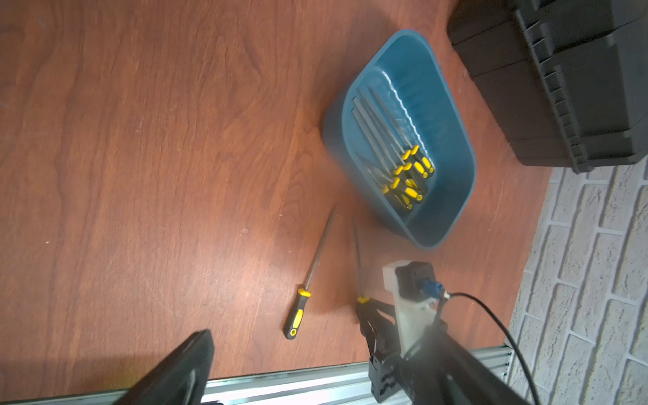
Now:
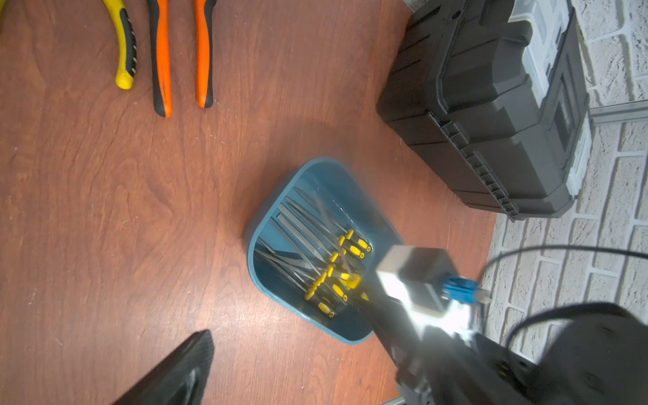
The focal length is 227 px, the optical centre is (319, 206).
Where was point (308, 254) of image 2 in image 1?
[377, 160]
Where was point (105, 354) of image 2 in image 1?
[192, 204]
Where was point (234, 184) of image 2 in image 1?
[315, 68]
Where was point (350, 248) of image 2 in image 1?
[415, 164]
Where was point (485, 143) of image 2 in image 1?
[573, 50]
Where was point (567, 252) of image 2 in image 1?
[632, 221]
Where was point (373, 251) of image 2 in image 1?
[435, 174]
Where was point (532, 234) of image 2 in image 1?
[588, 205]
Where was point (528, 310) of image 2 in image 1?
[582, 285]
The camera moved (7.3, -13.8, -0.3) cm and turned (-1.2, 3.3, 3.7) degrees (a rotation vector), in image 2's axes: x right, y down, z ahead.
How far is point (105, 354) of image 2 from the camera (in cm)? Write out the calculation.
Match in image 1: (192, 204)
Lens distortion: small, but non-square pixels can throw off triangulation
Estimated depth ≈ 22.9 cm
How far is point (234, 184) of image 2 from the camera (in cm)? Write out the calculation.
Match in image 1: (315, 68)
Lens distortion: small, but non-square pixels can throw off triangulation
Estimated depth ≈ 27.6 cm
